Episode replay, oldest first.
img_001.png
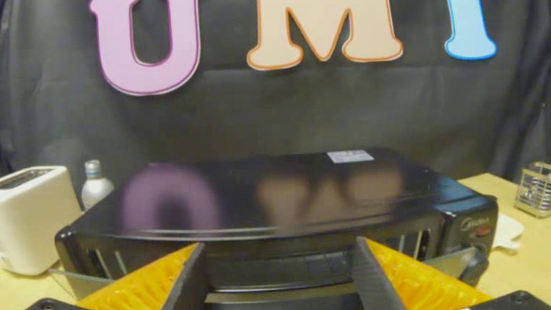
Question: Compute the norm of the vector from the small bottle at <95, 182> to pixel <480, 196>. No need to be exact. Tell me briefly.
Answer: approx 50 centimetres

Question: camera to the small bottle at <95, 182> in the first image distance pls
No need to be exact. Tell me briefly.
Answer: 43 centimetres.

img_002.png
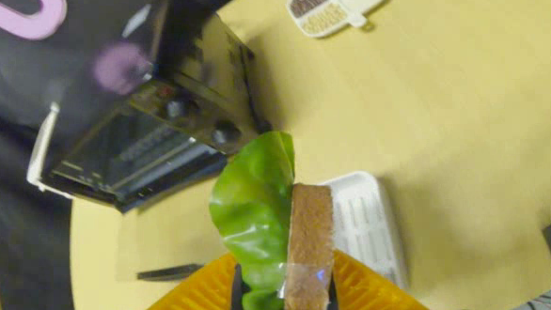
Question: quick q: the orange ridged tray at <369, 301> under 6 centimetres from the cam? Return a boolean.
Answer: False

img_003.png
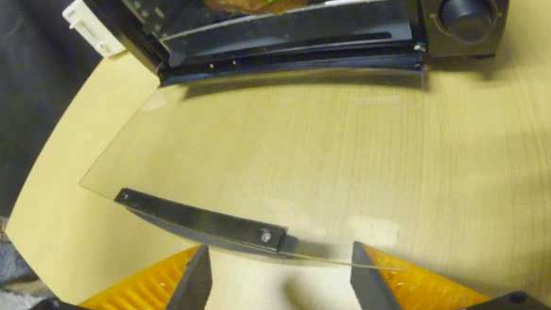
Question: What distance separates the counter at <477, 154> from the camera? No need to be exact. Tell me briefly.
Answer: Its depth is about 17 centimetres.

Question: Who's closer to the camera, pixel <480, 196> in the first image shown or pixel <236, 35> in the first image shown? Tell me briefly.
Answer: Pixel <480, 196> in the first image shown is closer to the camera.

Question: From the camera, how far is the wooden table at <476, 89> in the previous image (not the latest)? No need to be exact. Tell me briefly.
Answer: Close to 28 centimetres.

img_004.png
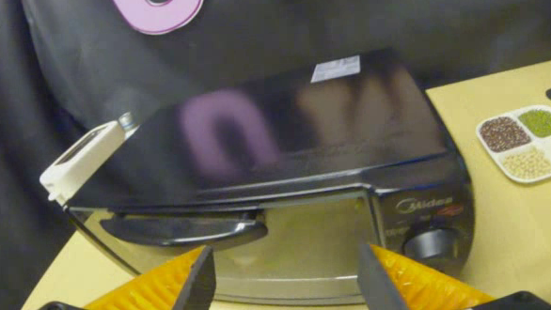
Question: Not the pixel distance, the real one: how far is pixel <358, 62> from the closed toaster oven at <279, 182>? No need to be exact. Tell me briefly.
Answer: roughly 19 centimetres

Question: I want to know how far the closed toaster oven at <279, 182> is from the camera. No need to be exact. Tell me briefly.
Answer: The closed toaster oven at <279, 182> sits about 17 centimetres away.

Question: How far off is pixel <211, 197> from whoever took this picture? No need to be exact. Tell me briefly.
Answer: Somewhere near 18 centimetres.

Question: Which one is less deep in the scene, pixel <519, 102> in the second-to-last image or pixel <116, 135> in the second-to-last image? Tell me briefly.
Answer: That would be pixel <519, 102> in the second-to-last image.

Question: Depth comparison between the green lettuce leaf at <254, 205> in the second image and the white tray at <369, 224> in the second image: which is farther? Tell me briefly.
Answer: The farther one is the white tray.

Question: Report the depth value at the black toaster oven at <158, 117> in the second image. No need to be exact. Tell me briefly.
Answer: I'd say 32 centimetres.

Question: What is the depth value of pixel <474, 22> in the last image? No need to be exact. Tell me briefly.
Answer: It's about 44 centimetres away.

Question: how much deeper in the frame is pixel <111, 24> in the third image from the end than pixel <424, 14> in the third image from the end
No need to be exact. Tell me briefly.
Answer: Pixel <111, 24> in the third image from the end sits 30 centimetres further back.

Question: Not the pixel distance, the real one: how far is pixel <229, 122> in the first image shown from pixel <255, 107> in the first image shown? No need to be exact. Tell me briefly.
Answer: Close to 7 centimetres.

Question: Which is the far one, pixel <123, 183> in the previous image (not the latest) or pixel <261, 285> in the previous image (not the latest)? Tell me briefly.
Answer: Pixel <123, 183> in the previous image (not the latest) is farther.

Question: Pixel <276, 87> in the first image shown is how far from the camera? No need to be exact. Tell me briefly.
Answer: Maybe 62 centimetres.

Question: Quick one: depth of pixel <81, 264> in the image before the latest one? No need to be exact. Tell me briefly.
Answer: 26 centimetres or so.

